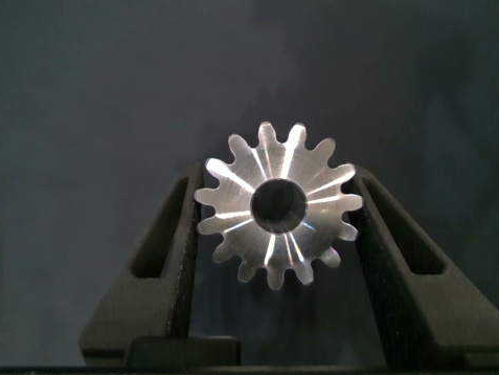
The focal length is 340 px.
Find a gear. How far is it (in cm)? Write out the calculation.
Pixel: (272, 224)
Endpoints: (264, 122), (289, 268)
Apparent size = sqrt((289 - 264)**2 + (268 - 122)**2) = 148 px
True size ~ 4.2 cm
Depth = focal length * true size / apparent size = 340 * 4.2 / 148 = 9.6 cm
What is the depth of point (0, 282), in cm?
17.2
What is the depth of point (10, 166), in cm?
16.8
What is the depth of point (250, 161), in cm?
9.9
